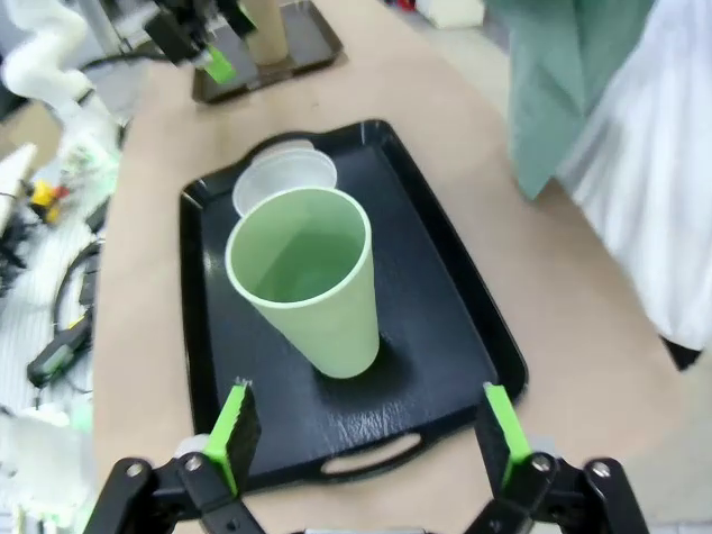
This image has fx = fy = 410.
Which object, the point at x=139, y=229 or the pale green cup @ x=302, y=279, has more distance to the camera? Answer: point at x=139, y=229
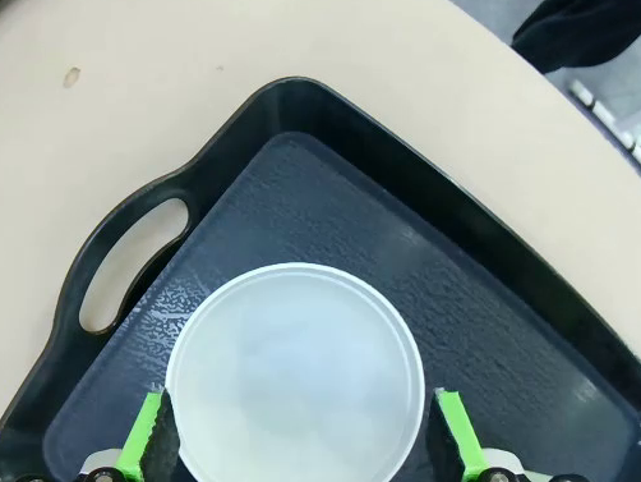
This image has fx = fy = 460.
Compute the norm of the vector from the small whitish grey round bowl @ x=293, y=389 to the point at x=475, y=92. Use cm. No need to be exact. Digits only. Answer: 25
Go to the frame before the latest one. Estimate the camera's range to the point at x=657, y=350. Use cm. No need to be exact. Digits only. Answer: 31
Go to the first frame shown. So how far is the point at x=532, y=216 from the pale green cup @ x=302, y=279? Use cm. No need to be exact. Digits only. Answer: 27
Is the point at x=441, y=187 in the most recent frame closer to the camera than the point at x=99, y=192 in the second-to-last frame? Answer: Yes.
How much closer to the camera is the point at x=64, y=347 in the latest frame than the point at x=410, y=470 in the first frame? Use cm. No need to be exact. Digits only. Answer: 10
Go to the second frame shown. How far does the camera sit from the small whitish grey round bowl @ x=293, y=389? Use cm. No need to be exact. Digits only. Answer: 20
